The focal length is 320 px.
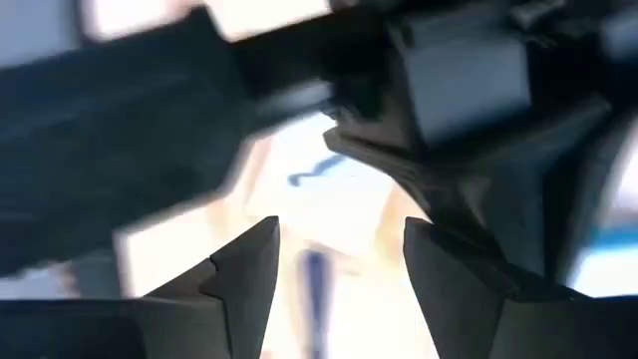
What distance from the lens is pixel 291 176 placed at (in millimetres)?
254

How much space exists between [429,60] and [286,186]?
19.7 cm

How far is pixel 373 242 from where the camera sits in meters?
0.248

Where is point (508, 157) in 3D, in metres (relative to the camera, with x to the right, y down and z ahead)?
(0.041, -0.005, 0.069)

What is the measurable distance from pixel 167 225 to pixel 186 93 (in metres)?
0.230

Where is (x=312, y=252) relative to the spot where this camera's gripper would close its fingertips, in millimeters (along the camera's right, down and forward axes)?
(-15, 38, 142)

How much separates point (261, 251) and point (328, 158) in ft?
0.584

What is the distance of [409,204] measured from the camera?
0.248m

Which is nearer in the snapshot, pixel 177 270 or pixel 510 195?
pixel 510 195

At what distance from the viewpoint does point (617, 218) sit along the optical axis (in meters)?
0.237

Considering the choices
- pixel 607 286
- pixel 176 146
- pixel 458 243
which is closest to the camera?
pixel 176 146

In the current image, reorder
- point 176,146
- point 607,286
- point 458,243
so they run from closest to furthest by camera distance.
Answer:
point 176,146 → point 458,243 → point 607,286

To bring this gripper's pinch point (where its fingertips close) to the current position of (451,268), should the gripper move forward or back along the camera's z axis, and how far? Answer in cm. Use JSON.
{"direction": "back", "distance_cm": 3.2}

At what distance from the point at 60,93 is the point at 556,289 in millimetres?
93

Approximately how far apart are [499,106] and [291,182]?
194 millimetres

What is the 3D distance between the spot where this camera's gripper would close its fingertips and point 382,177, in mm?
147

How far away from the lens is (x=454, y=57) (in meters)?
0.064

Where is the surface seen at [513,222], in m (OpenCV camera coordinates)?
(0.046, 0.010, 0.075)

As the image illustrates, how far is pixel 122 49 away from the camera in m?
0.052

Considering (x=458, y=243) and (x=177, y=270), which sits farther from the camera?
(x=177, y=270)

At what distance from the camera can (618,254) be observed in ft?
0.724

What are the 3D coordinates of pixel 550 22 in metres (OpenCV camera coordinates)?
(0.048, -0.033, 0.067)

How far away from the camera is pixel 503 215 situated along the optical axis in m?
0.075

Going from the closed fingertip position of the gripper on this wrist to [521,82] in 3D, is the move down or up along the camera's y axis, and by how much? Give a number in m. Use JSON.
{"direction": "up", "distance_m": 0.039}

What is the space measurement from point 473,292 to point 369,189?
18.3 centimetres

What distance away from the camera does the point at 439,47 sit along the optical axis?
2.48 inches

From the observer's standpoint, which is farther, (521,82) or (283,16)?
(283,16)
